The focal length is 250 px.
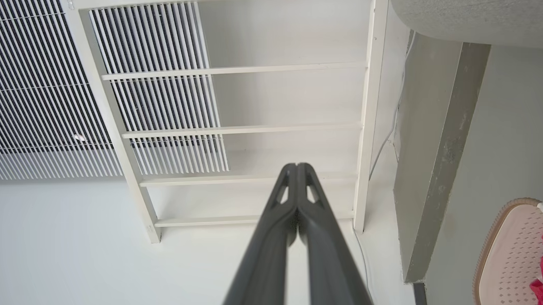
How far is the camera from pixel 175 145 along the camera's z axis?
888 mm

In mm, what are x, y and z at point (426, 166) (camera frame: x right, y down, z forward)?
(458, 42, 714)

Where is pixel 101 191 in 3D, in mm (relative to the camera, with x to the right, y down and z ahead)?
(-698, 161, 1087)

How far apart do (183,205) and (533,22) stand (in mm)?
1073

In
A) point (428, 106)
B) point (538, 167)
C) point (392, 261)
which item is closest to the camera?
point (538, 167)

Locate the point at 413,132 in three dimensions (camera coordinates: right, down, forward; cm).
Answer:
(42.9, -6.0, 73.5)

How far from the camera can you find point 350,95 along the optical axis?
0.809 metres

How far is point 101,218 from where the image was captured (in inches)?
41.51

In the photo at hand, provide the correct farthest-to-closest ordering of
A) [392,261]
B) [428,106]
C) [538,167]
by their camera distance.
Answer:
[392,261] → [428,106] → [538,167]

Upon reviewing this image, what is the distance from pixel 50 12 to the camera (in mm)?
761

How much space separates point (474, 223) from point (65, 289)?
4.537 feet

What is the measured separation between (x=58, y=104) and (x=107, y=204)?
0.417 m

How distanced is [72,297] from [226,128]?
0.878 meters

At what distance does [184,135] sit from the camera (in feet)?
2.767

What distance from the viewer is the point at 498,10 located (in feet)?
0.535

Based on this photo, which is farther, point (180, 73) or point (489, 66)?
point (180, 73)

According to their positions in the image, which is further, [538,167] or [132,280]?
[132,280]

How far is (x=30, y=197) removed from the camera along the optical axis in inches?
42.96

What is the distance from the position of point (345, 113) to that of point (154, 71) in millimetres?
632

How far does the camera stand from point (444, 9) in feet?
0.714

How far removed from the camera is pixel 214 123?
837 mm

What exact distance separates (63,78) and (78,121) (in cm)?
16.0

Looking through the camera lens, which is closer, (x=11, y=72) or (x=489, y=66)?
(x=489, y=66)
